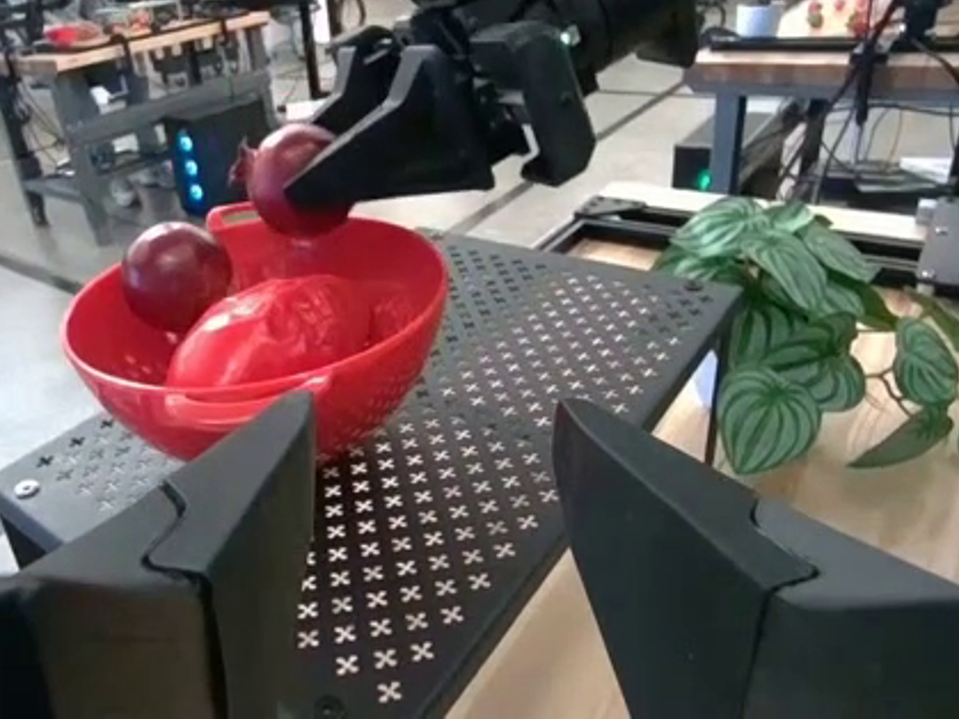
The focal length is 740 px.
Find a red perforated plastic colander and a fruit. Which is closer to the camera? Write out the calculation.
Red perforated plastic colander: at (376, 253), depth ≈ 34.8 cm
Fruit: at (177, 262), depth ≈ 31.4 cm
Comparison: 31.4 < 34.8
Answer: fruit
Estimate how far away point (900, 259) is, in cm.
68.1
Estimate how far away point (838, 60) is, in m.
1.57
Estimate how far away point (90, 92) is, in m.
3.66
